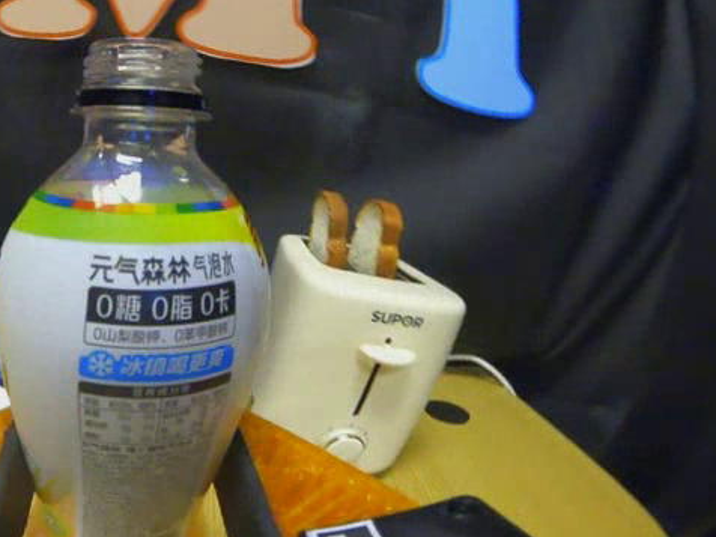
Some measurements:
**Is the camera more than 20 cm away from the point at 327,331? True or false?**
true

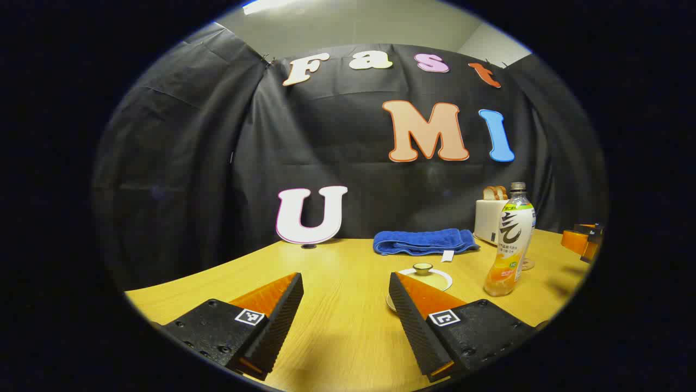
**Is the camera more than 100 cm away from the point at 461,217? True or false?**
false

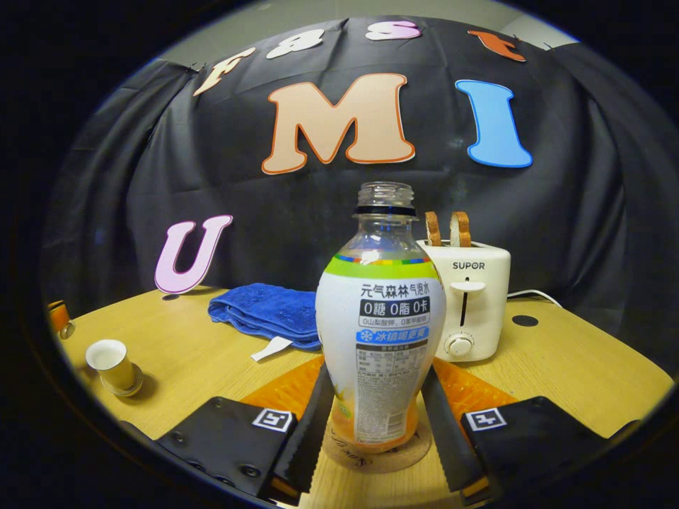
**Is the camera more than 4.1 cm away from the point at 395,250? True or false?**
true

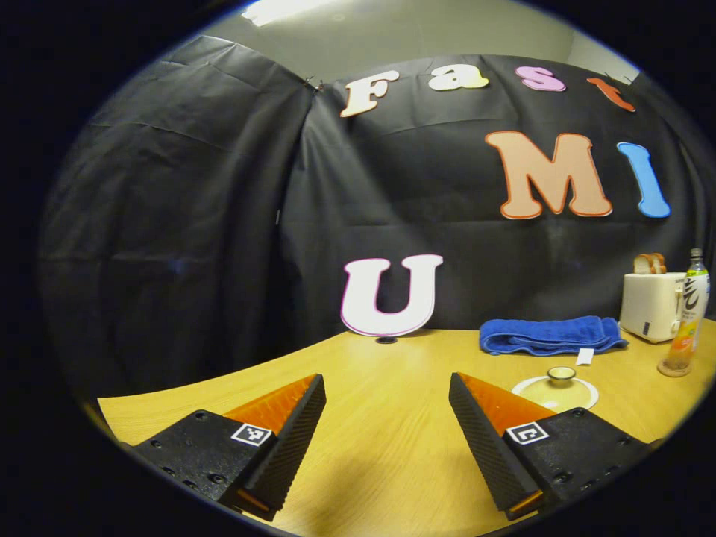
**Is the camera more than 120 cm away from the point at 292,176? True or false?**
false

